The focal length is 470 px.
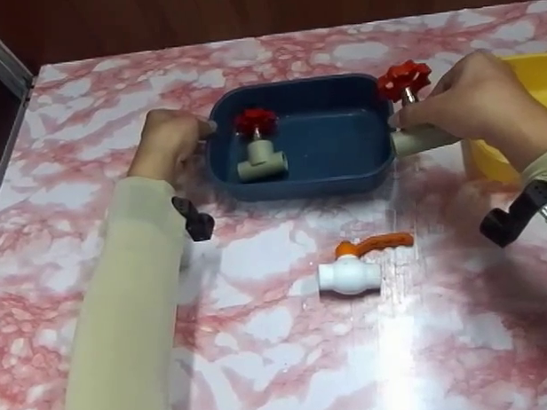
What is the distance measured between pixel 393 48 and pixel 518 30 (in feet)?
0.607

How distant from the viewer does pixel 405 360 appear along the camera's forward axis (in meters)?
0.507

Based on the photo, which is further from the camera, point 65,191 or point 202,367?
point 65,191

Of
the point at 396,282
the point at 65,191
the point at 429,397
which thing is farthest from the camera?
the point at 65,191

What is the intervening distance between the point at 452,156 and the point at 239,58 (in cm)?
37.7

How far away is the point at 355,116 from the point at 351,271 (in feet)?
0.781

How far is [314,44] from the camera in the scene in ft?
2.475

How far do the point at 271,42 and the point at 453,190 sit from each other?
1.279 feet

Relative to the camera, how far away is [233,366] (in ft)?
1.784

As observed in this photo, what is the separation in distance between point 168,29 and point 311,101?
0.956 feet

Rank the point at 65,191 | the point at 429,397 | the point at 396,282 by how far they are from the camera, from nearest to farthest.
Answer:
1. the point at 429,397
2. the point at 396,282
3. the point at 65,191

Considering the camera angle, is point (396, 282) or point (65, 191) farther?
point (65, 191)

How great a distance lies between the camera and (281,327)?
21.78 inches

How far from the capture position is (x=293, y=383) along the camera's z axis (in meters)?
0.521

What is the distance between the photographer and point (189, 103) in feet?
2.451

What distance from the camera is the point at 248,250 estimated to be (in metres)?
0.609

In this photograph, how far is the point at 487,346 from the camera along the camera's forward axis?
0.496 meters

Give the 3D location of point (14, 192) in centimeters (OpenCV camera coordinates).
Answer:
(-39.7, -2.0, 73.4)

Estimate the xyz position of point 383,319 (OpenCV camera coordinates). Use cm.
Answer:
(12.7, 13.1, 53.2)

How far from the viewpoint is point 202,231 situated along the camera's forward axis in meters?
0.542

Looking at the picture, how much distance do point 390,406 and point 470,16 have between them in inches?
23.04

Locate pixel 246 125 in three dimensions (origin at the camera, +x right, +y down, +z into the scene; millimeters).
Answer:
(-37, -111, 650)
